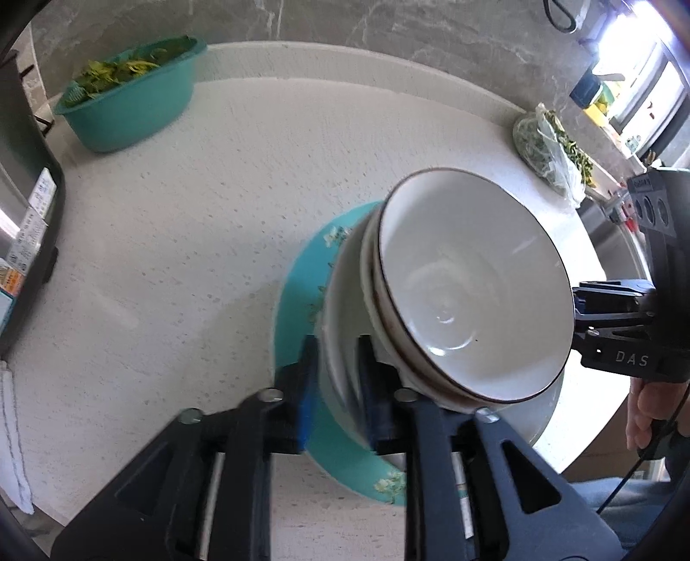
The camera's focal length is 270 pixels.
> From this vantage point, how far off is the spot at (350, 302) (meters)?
0.111m.
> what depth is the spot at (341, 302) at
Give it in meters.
0.112m.
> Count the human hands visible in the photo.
One hand
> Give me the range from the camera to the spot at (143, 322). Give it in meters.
0.174m.
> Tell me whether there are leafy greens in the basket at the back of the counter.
Yes, there are leafy greens in it.
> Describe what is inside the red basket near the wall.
The basket is teal green, not red; it holds leafy greens.
